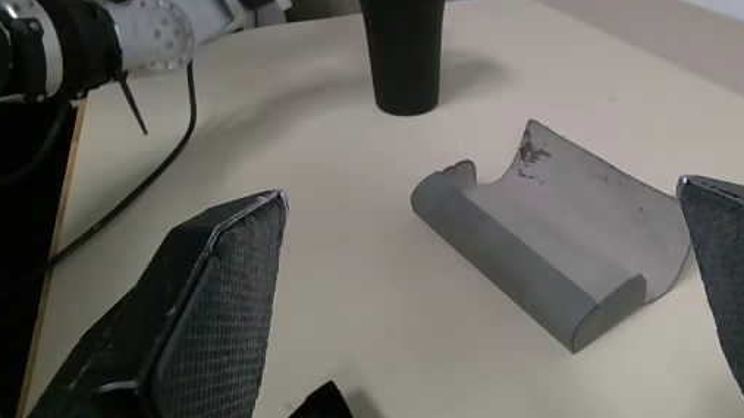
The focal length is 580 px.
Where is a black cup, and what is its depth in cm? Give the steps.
Location: (407, 63)
Opposite edges: (369, 42), (440, 42)
Size in pixels = 440 - 369 = 71 px
True size: about 6.2 cm
Distance = focal length * true size / size in pixels = 580 * 6.2 / 71 = 50.6 cm
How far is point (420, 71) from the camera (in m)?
0.51
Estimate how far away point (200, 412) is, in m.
0.07
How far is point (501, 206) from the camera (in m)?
0.39
